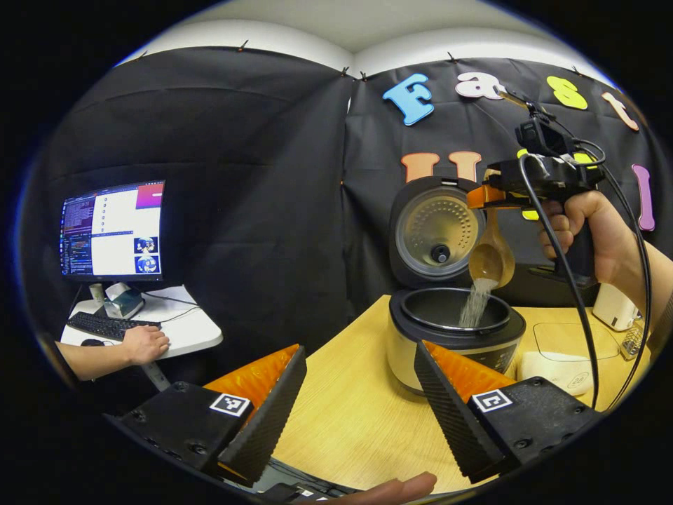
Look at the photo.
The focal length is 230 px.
how about point (x=252, y=116), is it farther than 100cm from the camera
Answer:
No
The rice cooker located at (x=454, y=337): more than 9.8cm from the lens or not?
Answer:
Yes
I need the actual distance from point (x=338, y=170) to point (x=489, y=375), not the on-screen one. Tell me briefly.
Answer:
Going straight from point (x=338, y=170) to point (x=489, y=375) covers 97.8cm.
Tell me the distance between the camera and the wooden table located at (x=349, y=414). Use a full sentence.
Answer:
The range from the camera to the wooden table located at (x=349, y=414) is 23.8cm.
How far is point (x=338, y=170) from where the picture was taken? Tell me briefly.
Answer:
The range from the camera to point (x=338, y=170) is 92.3cm.
depth from camera for point (x=388, y=379)
Tell me briefly.
Answer:
Point (x=388, y=379) appears at a camera distance of 31.9cm.
does point (x=329, y=158) exceed 40cm in distance from the camera
Answer:
Yes
Depth to point (x=489, y=375), please. Tell me briefly.
Answer:
The camera is separated from point (x=489, y=375) by 7.5cm.
